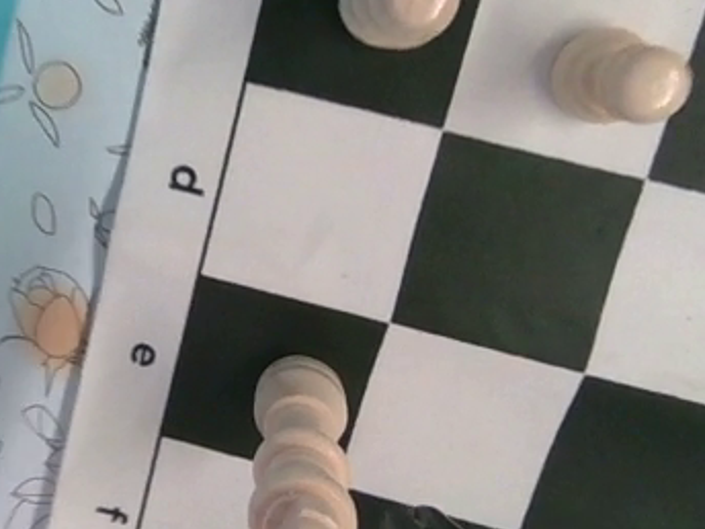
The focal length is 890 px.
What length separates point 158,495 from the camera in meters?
0.183

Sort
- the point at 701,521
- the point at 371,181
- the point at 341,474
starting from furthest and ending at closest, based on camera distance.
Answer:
the point at 701,521 > the point at 371,181 > the point at 341,474

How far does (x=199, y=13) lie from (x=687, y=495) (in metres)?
0.131

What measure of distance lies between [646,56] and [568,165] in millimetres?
32

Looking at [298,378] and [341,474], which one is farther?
[298,378]

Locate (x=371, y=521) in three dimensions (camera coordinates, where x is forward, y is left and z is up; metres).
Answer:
(0.188, -0.003, -0.052)

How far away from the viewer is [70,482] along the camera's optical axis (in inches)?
7.13

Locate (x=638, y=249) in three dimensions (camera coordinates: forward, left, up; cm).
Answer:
(17.6, -5.0, 0.3)

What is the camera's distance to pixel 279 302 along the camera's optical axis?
174mm

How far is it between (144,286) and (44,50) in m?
0.050

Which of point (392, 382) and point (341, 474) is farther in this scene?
point (392, 382)

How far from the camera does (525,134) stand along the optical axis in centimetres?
17.0

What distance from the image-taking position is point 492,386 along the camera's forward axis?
7.13 inches

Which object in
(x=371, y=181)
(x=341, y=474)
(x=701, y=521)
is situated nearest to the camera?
(x=341, y=474)

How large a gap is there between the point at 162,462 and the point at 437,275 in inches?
2.64

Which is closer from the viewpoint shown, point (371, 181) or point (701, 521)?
point (371, 181)

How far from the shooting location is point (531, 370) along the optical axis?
180 mm

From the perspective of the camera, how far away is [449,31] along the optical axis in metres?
0.164

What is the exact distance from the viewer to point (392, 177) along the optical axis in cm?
17.0

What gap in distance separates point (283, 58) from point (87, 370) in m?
0.073

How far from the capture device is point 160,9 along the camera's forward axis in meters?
0.159

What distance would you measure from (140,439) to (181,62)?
7.7 centimetres

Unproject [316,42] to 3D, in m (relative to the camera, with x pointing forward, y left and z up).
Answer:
(0.162, 0.007, 0.040)
